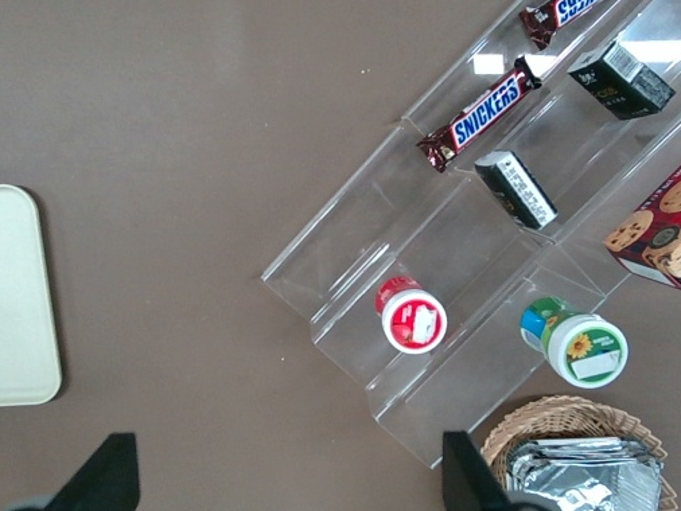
sensor-to-spot at 642,381 distance (inches): 25
depth reading for the spot at 420,332 (inches): 16
the spot at 322,447 camera distance (inches): 25
distance between the spot at 206,135 and the spot at 39,365 (inches): 13
the spot at 39,365 distance from lens (inches): 24
camera-to-spot at 594,348 distance (inches): 15
direct distance the spot at 322,447–the spot at 420,332 (inches): 12
